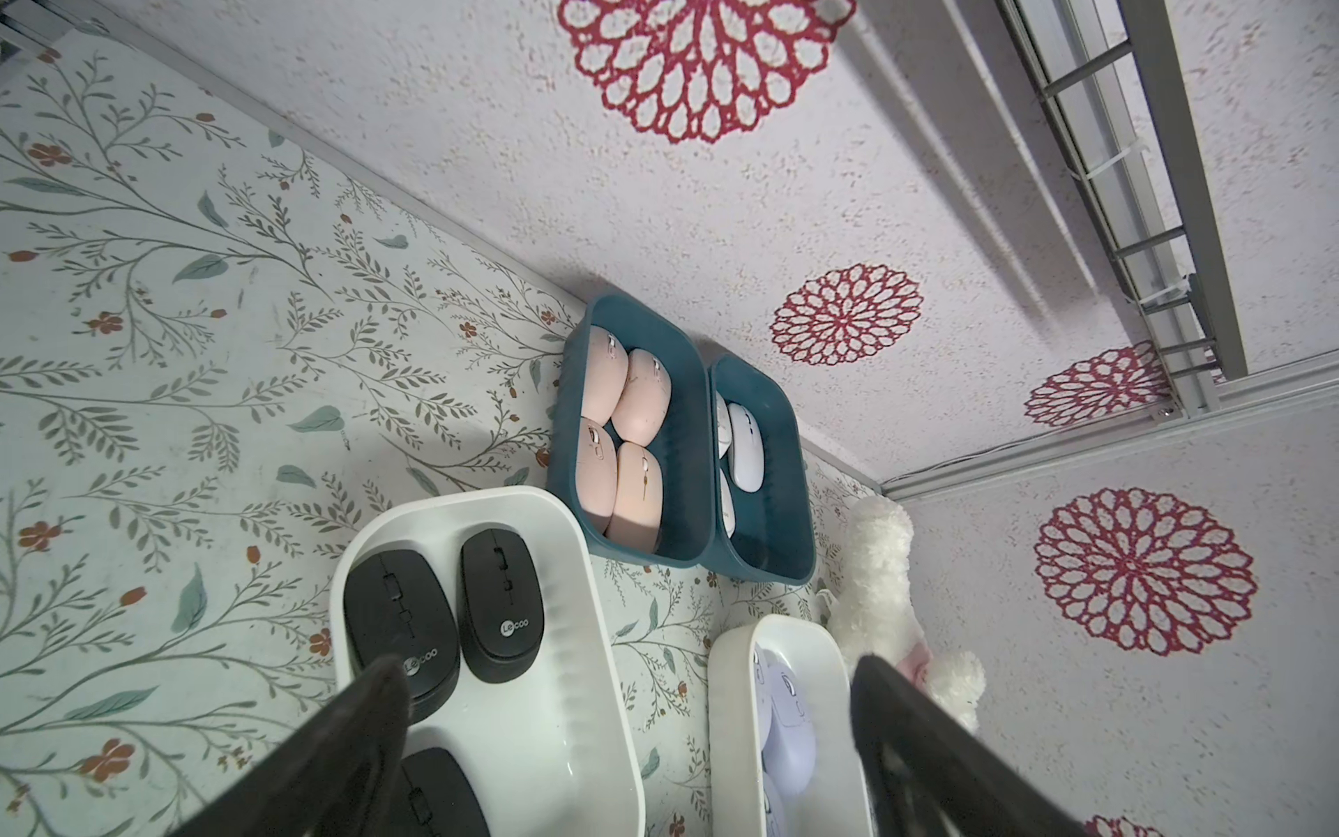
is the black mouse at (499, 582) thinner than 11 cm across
Yes
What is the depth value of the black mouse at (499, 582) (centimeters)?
33.4 cm
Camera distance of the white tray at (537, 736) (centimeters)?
33.5 cm
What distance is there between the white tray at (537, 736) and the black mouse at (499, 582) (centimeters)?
10.7 cm
